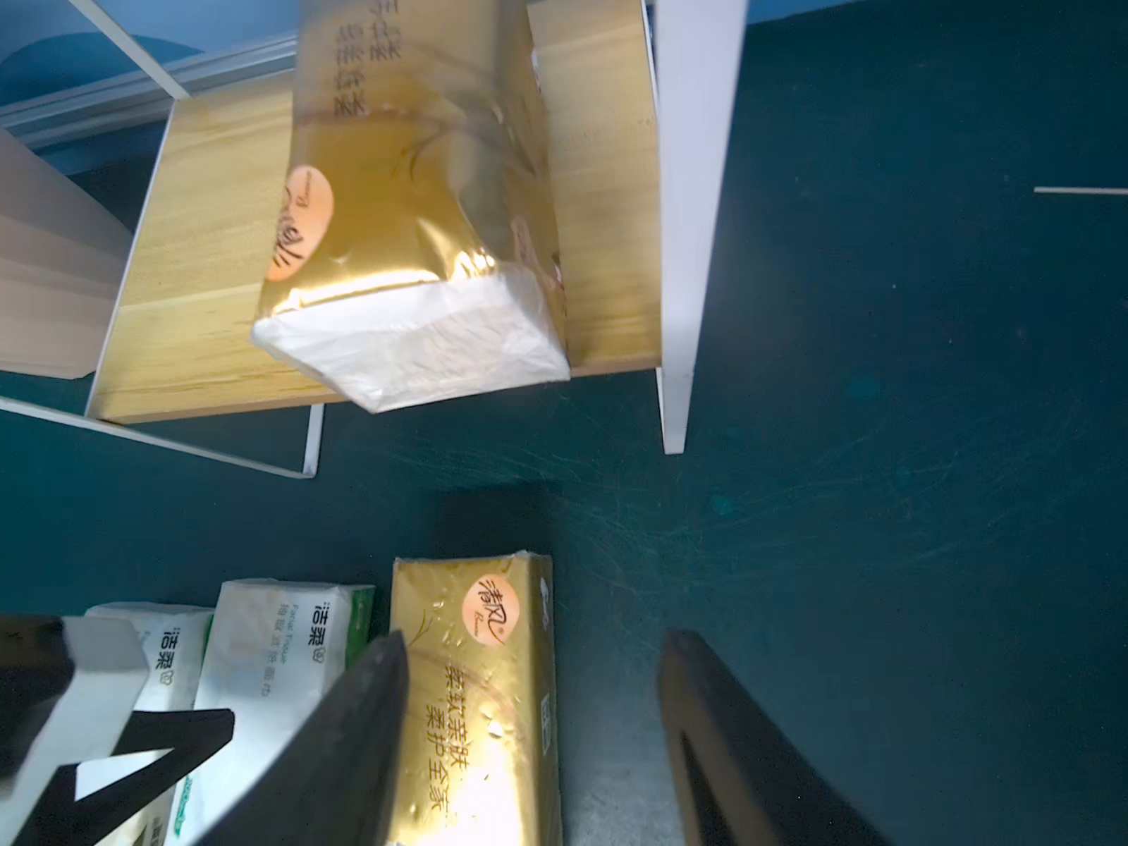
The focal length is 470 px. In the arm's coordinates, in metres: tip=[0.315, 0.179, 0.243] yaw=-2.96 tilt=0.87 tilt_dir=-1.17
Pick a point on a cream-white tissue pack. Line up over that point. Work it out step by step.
Cream-white tissue pack: pixel (292, 629)
Spot straight below the gripper: (613, 626)
Error right in the picture ≈ -0.195 m
Error up in the picture ≈ -0.004 m
Picture right, in the arm's axes = (cos(yaw), sin(yaw)) = (cos(-2.96), sin(-2.96)) = (-0.984, -0.181)
Picture up, in the arm's axes = (-sin(yaw), cos(yaw)) = (0.181, -0.984)
Move = error right × picture right + error up × picture up = -0.195 × (-0.984, -0.181) + (-0.004) × (0.181, -0.984) = (0.191, 0.039) m
Target = tip + move = (0.315, 0.179) + (0.191, 0.039) = (0.506, 0.218) m
Length of the move = √(0.191² + 0.039²) = 0.195 m
Already lined up (within 0.02 m)? 0.195 ≥ 0.02, so no
